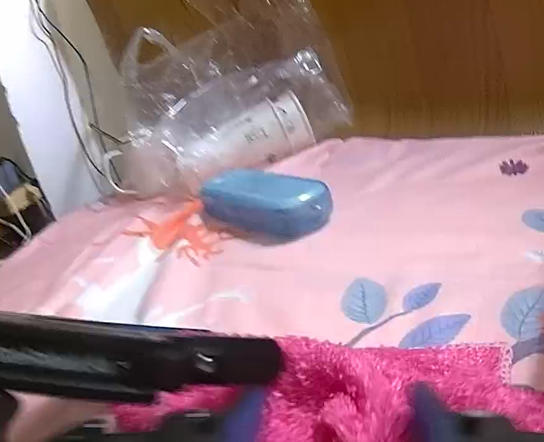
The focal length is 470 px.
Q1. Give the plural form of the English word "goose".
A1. Geese

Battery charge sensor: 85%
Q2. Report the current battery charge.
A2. 85%

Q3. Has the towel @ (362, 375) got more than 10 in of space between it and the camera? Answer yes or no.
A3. No

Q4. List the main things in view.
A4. Blue case, clear plastic bag, white cylinder, fuzzy pink cloth, patterned sheet, cables, black bar

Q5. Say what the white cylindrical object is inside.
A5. It is inside a clear plastic bag.

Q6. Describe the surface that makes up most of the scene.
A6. It is a pink sheet printed with leaves and flowers.

